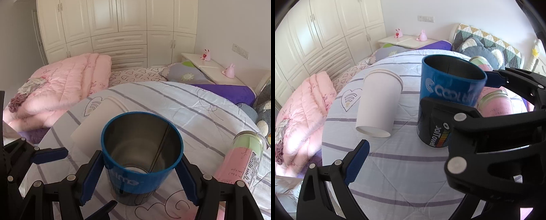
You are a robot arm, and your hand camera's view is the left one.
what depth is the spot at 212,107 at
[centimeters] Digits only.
27.2
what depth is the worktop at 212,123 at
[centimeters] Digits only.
23.2
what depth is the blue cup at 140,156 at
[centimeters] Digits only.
13.6
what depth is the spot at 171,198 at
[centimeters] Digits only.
13.6
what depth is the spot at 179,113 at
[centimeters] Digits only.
26.0
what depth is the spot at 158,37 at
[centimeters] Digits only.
160.2
